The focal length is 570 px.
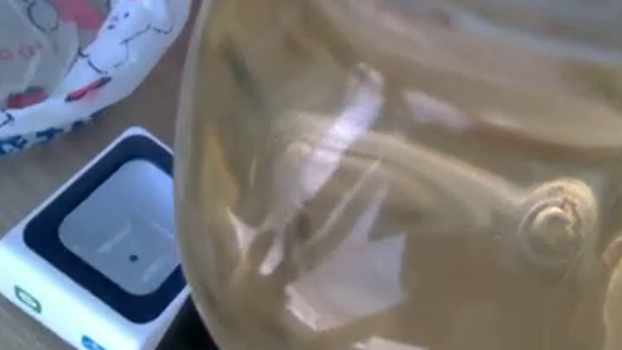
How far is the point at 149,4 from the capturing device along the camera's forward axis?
1.358 ft

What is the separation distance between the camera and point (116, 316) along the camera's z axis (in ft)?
1.002

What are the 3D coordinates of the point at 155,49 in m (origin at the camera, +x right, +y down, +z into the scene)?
(-0.103, -0.084, 0.402)

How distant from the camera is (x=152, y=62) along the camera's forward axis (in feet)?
1.333

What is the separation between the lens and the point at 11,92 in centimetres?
41.9

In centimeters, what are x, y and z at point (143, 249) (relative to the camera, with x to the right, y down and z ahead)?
(-9.2, 4.2, 32.8)

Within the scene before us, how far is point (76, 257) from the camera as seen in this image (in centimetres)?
31.7

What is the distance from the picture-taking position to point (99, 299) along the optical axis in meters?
0.308

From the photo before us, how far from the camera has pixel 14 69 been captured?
0.435 meters

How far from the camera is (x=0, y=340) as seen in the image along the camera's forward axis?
339 millimetres

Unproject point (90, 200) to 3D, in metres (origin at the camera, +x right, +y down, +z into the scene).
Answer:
(-0.122, 0.015, 0.334)

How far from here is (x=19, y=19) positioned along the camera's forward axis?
1.511 ft
